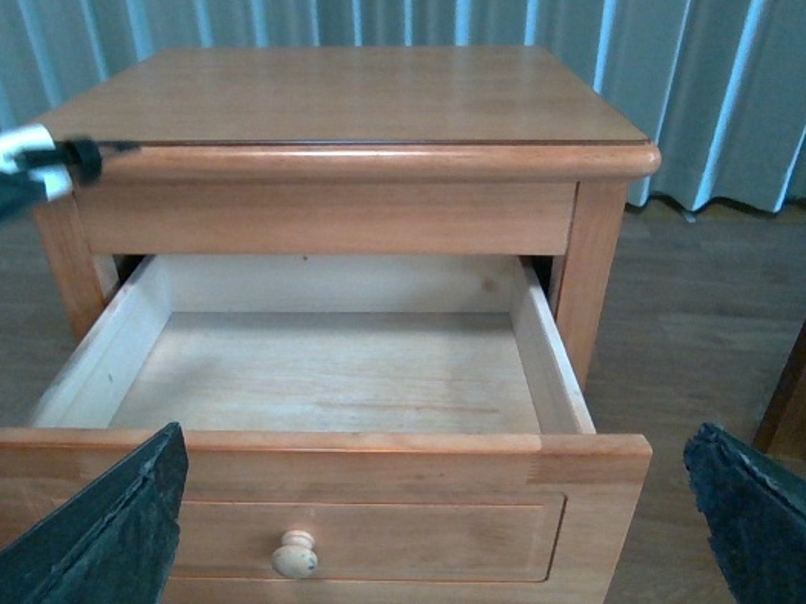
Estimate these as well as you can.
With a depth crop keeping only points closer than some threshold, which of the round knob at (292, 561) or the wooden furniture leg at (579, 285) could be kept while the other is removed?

The round knob.

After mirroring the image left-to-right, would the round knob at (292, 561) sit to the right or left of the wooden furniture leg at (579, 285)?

Right.

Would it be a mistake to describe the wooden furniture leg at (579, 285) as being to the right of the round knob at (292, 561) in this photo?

No.

